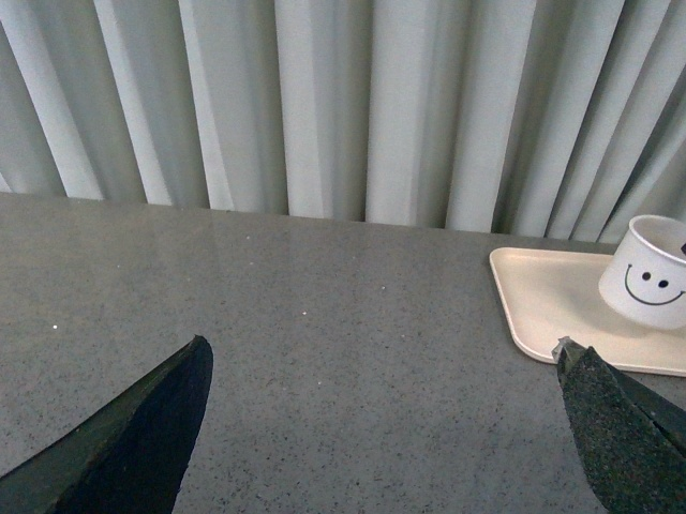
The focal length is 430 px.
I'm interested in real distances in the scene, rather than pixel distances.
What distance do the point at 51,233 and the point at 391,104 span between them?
1.792ft

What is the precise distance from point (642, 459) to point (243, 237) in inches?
24.24

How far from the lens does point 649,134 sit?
0.554m

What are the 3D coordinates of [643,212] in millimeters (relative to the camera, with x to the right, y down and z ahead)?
(447, -76, 628)

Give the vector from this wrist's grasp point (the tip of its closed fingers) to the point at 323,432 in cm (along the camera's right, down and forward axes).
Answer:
(-2.5, 12.0, 25.5)

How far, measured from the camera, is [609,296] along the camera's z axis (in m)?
0.450

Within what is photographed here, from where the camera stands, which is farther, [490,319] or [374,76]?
[374,76]

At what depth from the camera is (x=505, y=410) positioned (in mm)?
379

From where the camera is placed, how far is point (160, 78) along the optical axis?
0.621 m

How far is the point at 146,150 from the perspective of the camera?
0.670 m

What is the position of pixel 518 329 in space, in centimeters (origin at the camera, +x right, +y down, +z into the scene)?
(19.5, 7.3, 47.3)

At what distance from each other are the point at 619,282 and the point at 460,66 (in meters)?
0.334

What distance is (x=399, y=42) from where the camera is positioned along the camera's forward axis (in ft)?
1.738

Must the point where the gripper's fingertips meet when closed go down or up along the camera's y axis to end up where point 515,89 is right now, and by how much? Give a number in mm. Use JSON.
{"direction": "up", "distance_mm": 242}

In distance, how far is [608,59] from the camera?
0.519 m

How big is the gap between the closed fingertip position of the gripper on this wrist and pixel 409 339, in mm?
365

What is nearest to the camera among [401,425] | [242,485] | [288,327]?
[242,485]

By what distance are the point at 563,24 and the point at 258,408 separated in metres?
0.558

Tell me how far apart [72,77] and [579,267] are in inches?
30.93

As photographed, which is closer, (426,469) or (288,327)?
(426,469)

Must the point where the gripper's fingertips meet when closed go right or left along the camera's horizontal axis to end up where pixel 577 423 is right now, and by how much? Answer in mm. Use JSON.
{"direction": "right", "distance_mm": 41}

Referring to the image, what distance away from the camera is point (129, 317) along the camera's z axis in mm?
482

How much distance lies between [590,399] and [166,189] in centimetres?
73.3

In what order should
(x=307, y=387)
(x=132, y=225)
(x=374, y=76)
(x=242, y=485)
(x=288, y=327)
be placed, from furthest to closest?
(x=132, y=225) → (x=374, y=76) → (x=288, y=327) → (x=307, y=387) → (x=242, y=485)

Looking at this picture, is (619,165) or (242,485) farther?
(619,165)

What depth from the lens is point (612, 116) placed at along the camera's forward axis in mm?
541

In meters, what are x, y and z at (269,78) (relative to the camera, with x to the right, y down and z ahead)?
(-0.105, -0.266, 0.613)
